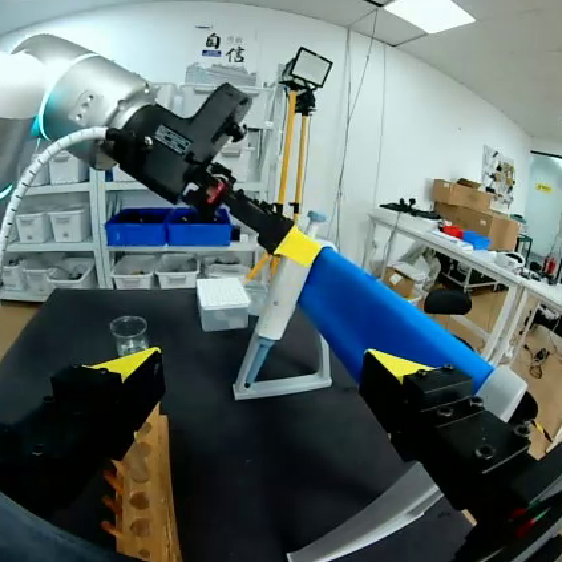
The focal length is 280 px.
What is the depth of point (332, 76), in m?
2.182
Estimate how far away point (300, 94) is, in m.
1.657
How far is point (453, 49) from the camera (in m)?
1.782
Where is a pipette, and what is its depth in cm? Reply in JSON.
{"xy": [270, 322], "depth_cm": 29.5}
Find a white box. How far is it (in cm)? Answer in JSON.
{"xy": [223, 300], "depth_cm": 58.2}
